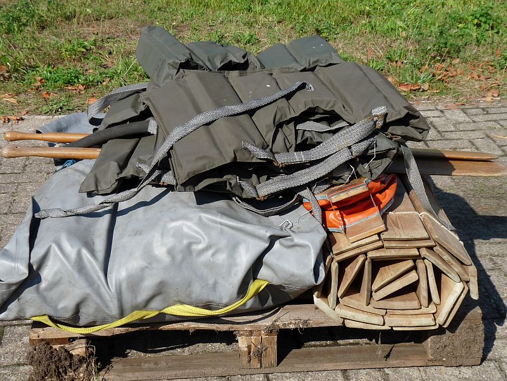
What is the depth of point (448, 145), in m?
4.085
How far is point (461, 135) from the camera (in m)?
4.191
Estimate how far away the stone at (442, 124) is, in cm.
436.2
